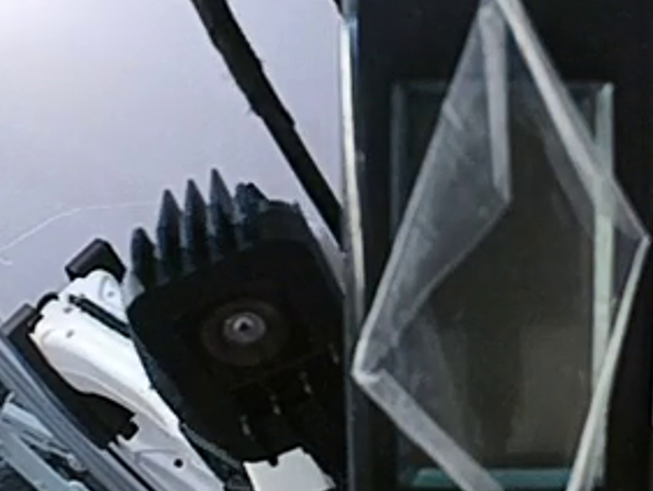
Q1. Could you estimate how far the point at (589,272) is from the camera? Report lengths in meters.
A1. 0.066 meters

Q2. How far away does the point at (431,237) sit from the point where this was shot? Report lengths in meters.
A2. 0.069 meters

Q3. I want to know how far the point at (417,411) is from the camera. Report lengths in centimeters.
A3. 7.0 centimeters

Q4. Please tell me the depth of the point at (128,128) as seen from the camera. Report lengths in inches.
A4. 25.3 inches

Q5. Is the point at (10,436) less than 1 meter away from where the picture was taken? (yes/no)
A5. no

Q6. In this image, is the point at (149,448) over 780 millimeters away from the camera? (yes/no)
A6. no

